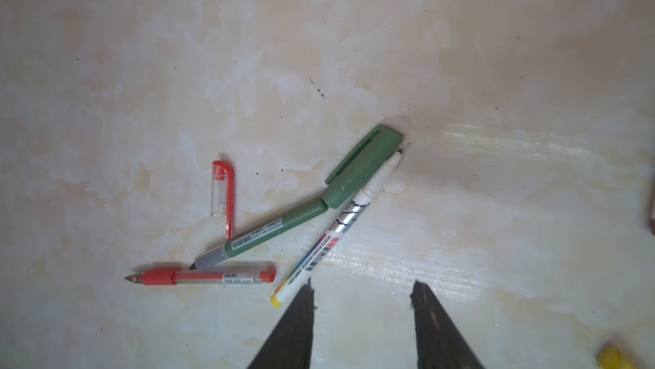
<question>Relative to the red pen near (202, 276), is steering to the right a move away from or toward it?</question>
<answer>Away from</answer>
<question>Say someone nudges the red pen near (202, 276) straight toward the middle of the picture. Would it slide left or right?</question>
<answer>Right</answer>
